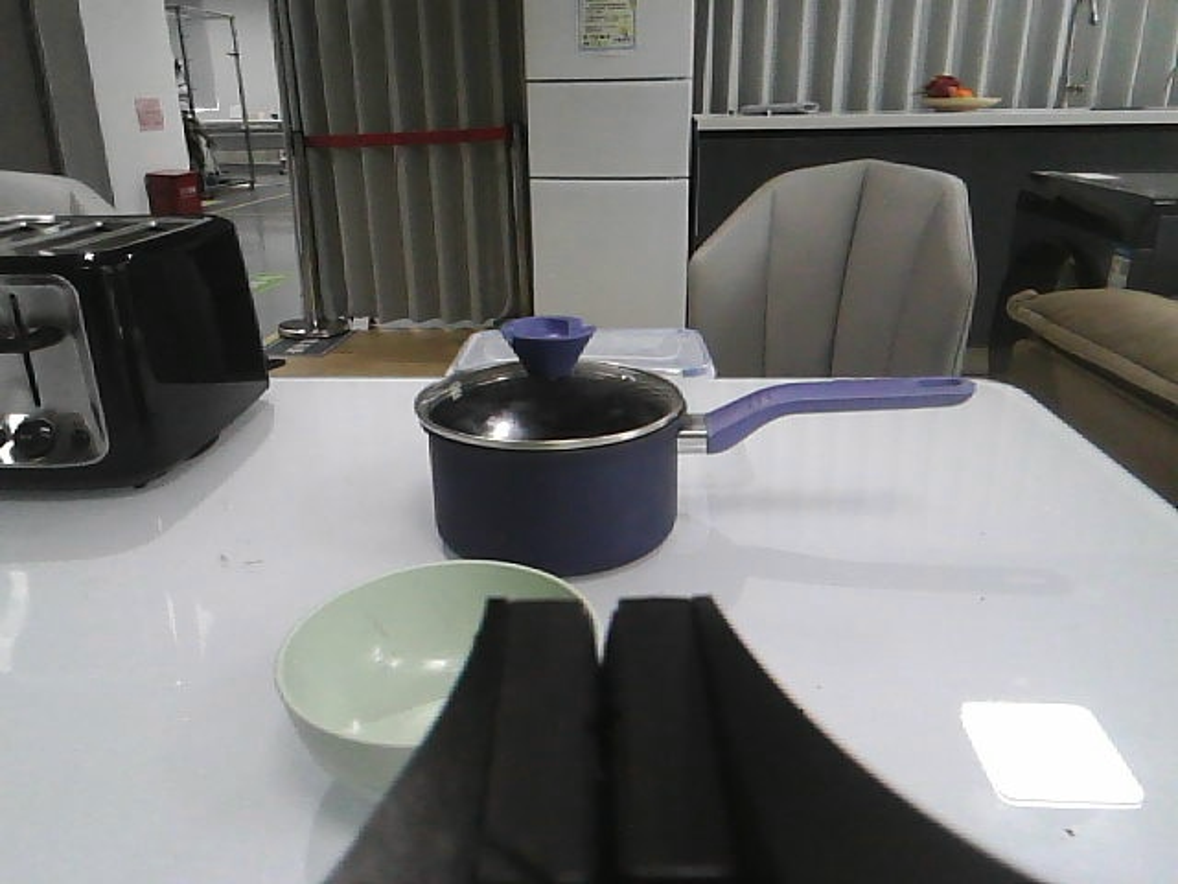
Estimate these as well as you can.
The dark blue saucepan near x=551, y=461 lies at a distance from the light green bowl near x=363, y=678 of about 15.5 cm.
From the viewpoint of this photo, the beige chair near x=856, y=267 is 153.9 cm away.
